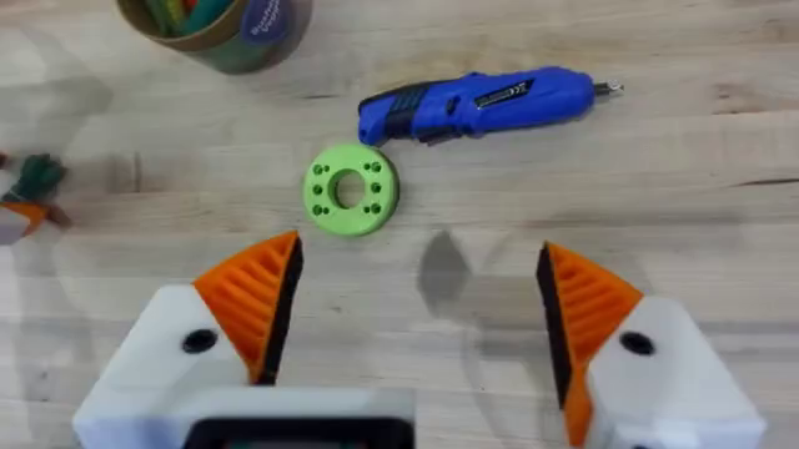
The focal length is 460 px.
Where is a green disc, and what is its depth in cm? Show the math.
Pixel: (347, 157)
Endpoints: (303, 189), (396, 189)
Size in pixels = 396 - 303 = 93 px
True size ≈ 8.9 cm
Depth = focal length × true size / size in pixels = 460 × 8.9 / 93 = 44.0 cm
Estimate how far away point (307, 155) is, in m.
0.46
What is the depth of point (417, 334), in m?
0.42
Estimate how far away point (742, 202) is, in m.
0.37
